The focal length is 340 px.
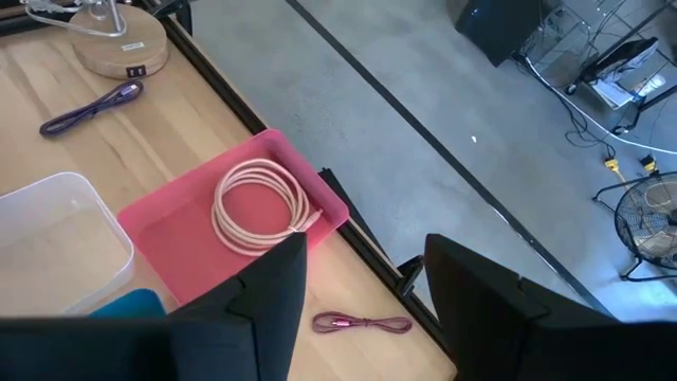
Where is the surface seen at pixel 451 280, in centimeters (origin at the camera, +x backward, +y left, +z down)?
(-8.7, -2.9, 2.3)

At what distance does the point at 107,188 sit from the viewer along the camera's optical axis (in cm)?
47.9

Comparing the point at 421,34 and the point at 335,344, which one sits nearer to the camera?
the point at 335,344

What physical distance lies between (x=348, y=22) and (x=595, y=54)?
207.2cm

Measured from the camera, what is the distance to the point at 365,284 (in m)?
0.54

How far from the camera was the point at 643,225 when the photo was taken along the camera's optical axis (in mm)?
2078

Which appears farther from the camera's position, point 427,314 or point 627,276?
point 627,276

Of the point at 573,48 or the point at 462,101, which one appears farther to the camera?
the point at 573,48

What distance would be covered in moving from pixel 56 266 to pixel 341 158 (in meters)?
1.37

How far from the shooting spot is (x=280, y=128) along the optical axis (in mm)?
1675

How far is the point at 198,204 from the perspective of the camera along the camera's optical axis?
0.51 meters

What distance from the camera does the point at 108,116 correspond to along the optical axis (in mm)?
525

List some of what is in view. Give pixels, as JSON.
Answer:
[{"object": "pink cable", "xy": [259, 206]}, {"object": "maroon cable", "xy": [361, 324]}]

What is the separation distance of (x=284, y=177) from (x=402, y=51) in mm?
1999

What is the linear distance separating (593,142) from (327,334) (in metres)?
2.85

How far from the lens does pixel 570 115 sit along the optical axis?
2.57 meters

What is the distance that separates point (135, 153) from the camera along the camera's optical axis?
51.4 cm

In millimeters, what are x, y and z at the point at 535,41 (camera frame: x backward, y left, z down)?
(-2563, -1496, -1111)
